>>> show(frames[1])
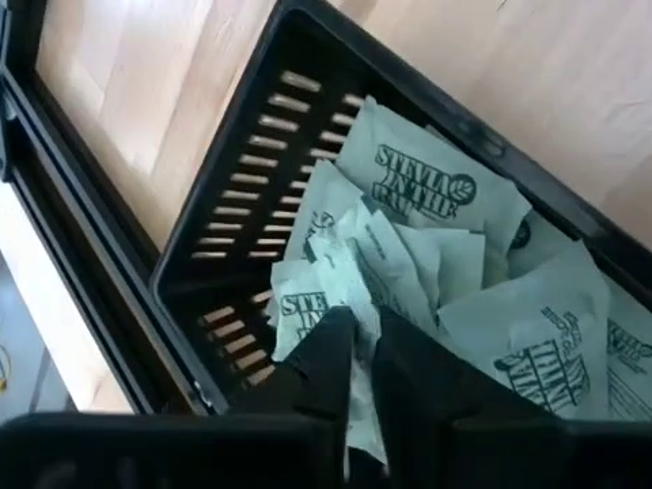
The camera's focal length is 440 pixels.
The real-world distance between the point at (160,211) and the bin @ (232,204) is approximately 11.4 cm.
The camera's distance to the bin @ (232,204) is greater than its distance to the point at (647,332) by 3.1 cm.
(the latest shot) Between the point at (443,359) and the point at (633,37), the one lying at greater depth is the point at (633,37).
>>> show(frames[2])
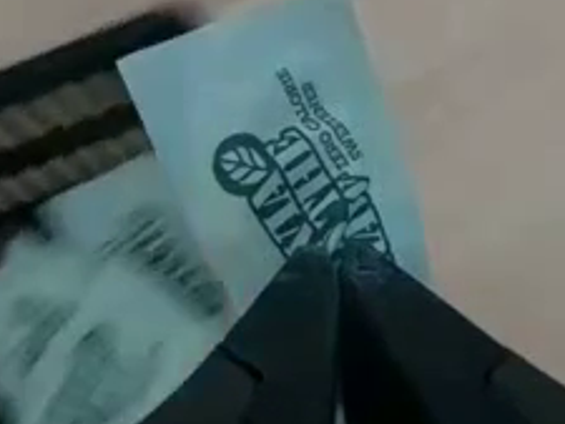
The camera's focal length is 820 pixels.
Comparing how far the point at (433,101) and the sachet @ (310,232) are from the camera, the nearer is the sachet @ (310,232).
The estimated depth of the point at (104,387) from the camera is 18.8 cm.
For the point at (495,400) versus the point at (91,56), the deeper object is the point at (91,56).
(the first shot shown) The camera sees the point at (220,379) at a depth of 14.3 cm.
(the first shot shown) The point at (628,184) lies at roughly 11.6 cm from the camera.
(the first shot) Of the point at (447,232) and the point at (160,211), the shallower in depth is the point at (447,232).
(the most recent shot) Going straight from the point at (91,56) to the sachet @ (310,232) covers 8.4 cm.
